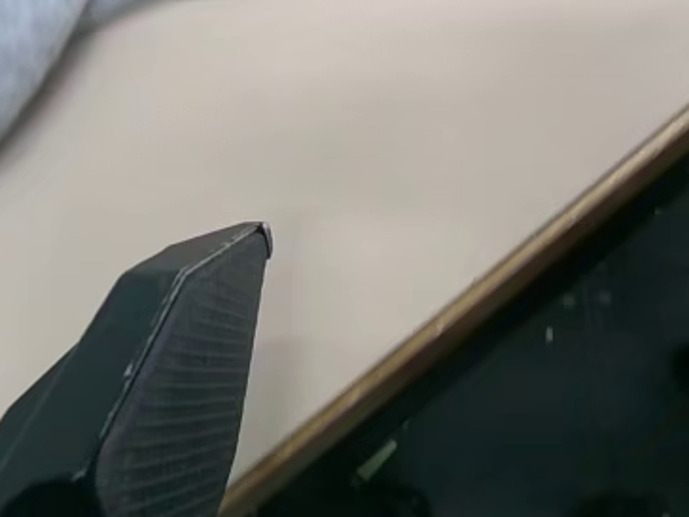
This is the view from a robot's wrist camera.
Looking through the camera, pixel [409, 220] is about 0.12 m away.
In camera coordinates, pixel [506, 285] has a depth of 0.12 m.
The range from the camera to pixel [642, 142] is 0.11 m.
